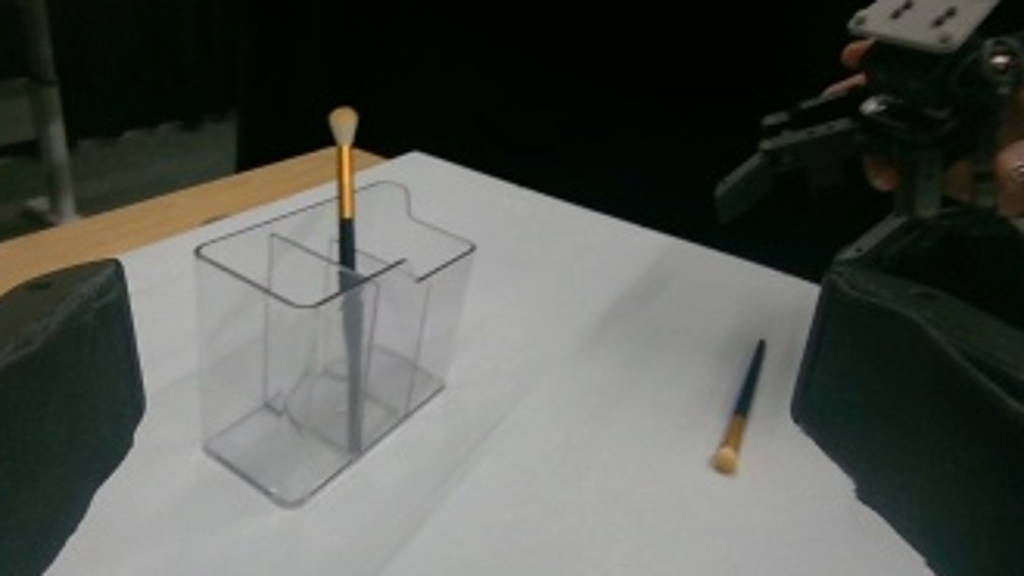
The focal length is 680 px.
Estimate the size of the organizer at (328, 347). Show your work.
True span ≈ 12.3 cm
Edges: (334, 214), (342, 472)
Apparent span = √((342 - 334)² + (472 - 214)²) = 258 px
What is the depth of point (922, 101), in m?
0.345
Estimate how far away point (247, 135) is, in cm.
168.3
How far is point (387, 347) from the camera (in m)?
0.298
